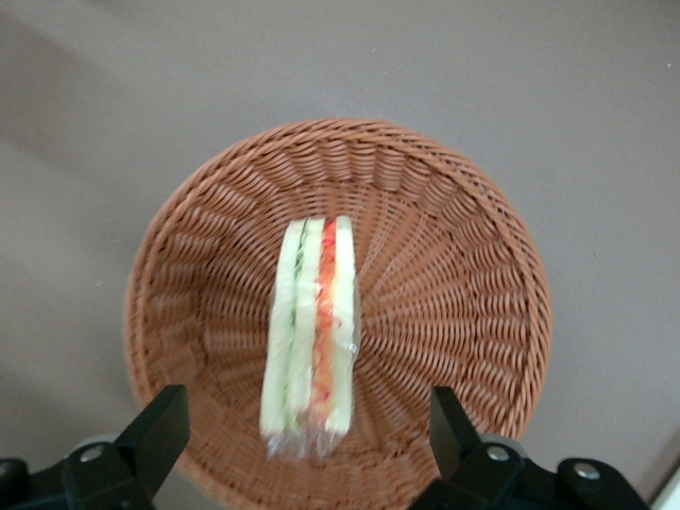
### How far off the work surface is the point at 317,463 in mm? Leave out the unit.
19

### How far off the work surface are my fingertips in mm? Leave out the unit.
175

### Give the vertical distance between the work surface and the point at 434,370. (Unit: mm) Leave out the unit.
15

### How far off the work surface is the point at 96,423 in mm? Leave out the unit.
0

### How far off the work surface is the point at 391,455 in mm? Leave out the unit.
20

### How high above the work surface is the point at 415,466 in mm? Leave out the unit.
33

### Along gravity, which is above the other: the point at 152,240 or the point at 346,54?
point at 152,240

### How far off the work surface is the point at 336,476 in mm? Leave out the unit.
27

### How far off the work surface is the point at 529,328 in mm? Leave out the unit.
58

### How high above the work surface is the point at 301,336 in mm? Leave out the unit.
104

